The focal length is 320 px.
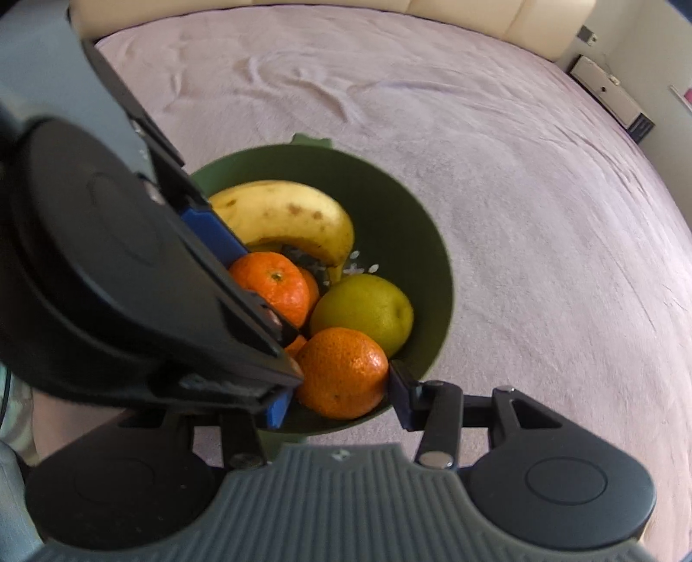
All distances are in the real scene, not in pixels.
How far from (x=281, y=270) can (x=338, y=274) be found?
88 mm

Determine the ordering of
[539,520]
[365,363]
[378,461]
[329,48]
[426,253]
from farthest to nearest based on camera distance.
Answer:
[329,48], [426,253], [365,363], [378,461], [539,520]

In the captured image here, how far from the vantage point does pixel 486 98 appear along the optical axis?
19.79 inches

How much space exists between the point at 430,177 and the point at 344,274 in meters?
0.17

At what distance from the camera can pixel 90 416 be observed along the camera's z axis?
0.18m

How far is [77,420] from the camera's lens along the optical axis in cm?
17.2

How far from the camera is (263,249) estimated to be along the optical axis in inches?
7.78

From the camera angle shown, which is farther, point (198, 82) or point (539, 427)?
point (198, 82)

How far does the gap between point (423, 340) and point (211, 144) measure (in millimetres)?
290

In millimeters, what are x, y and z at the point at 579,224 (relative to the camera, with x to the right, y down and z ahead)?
(362, -103, 391)

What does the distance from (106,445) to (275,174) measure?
0.21 metres

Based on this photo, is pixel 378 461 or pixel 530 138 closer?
pixel 378 461

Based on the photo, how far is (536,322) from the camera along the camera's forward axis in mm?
290

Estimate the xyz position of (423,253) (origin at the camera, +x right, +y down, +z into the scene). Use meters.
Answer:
(0.055, -0.026, 0.214)

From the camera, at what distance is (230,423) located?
2.82 inches

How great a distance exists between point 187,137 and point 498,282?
0.37 meters

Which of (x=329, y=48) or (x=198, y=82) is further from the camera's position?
(x=329, y=48)

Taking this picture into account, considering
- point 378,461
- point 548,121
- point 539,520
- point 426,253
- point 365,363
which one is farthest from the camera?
point 548,121

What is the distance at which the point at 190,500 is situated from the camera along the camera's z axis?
1.73 inches

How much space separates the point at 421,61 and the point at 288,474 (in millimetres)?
699

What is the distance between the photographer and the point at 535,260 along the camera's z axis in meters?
0.33

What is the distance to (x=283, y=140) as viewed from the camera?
1.061ft

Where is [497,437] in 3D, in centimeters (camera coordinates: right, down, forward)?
(4.0, 3.7, 7.0)
